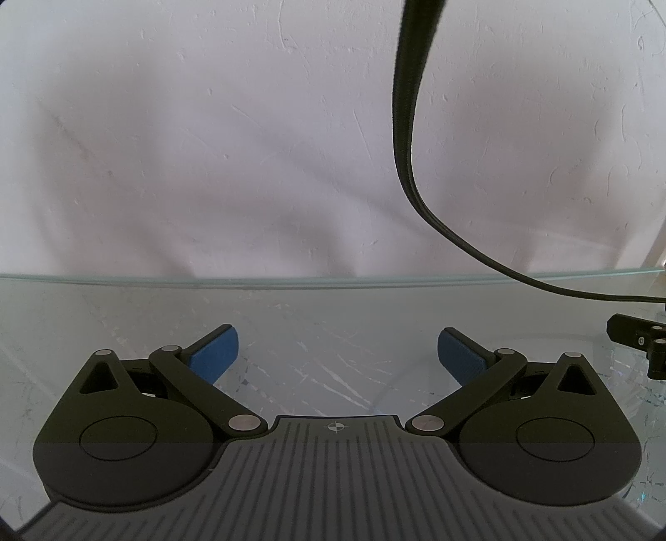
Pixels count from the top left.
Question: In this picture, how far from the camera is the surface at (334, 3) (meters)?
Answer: approx. 0.187 m

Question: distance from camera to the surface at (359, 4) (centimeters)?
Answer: approx. 18.9 cm

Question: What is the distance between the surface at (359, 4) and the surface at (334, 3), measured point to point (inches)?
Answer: approx. 0.8 in

